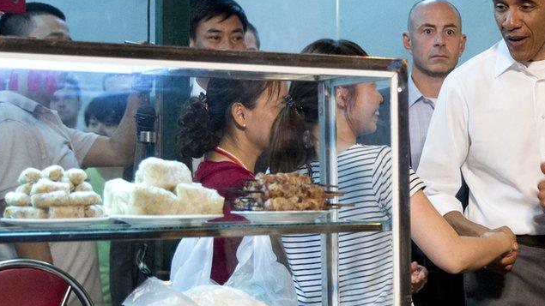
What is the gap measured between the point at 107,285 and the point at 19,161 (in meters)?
0.47

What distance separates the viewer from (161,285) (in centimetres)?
214

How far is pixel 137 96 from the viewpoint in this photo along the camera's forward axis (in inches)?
113

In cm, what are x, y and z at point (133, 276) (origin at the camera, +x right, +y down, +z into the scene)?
(-35, 31, 239)

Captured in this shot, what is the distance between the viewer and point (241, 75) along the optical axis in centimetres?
211

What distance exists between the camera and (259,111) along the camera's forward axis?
2309mm

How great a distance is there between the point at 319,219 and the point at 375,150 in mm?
209

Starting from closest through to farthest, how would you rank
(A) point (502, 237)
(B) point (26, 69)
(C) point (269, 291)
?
(B) point (26, 69)
(C) point (269, 291)
(A) point (502, 237)

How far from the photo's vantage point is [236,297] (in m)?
2.16

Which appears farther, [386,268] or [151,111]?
[151,111]

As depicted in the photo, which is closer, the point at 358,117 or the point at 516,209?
the point at 358,117

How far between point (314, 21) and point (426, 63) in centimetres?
56

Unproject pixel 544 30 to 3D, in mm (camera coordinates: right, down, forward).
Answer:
(1037, -468, 3575)

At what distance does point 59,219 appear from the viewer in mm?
1869

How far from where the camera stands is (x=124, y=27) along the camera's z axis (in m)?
3.65

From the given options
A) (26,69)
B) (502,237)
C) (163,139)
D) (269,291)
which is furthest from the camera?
(163,139)

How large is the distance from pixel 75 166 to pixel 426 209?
3.14 feet

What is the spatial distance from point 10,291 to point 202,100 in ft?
2.35

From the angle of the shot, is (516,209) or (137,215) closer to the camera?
(137,215)

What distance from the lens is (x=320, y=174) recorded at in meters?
2.37

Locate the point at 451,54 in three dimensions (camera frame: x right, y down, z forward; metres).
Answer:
(0.84, -0.46, 4.39)

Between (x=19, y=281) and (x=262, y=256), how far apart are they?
2.17 ft

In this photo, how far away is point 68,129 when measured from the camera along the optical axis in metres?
2.37
